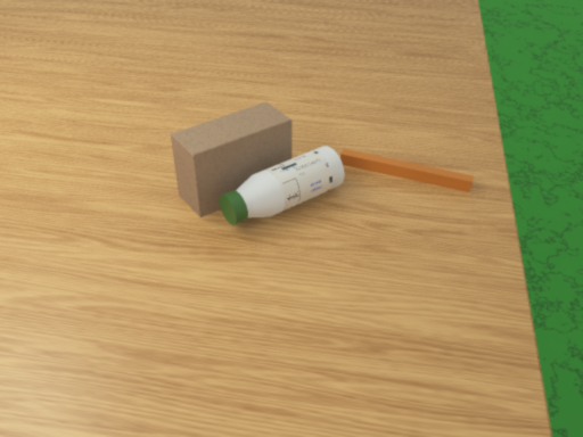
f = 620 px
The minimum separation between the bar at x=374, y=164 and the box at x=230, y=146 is 6 centimetres.
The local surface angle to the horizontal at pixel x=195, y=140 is 0 deg.
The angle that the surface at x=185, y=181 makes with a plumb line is 0 deg.
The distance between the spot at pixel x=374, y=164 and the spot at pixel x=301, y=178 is 11 centimetres.
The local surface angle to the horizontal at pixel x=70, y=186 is 0 deg.
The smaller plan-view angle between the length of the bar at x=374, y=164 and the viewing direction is 69 deg.
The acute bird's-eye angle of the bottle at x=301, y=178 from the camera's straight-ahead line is 53 deg.
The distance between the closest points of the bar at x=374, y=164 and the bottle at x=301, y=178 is 3 centimetres.
